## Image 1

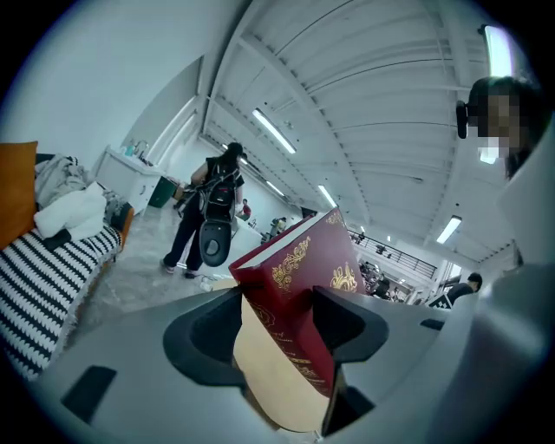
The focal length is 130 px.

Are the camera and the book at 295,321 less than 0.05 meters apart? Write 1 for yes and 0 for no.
0
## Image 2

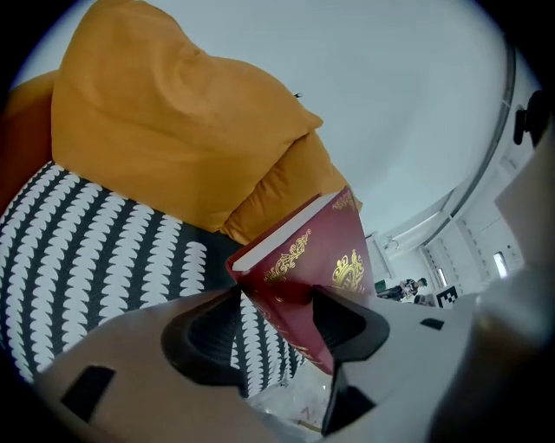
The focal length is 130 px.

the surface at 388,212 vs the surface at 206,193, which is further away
The surface at 388,212.
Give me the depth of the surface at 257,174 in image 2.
0.2 meters.
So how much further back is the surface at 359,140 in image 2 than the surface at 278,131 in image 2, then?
0.2 meters.
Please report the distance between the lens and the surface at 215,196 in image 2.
0.2 meters.
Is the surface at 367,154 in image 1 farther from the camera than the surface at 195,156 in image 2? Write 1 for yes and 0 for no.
1
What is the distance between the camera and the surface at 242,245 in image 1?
3.2 meters.
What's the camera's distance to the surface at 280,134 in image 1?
2.3 meters.
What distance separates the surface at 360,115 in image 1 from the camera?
1.3 meters.
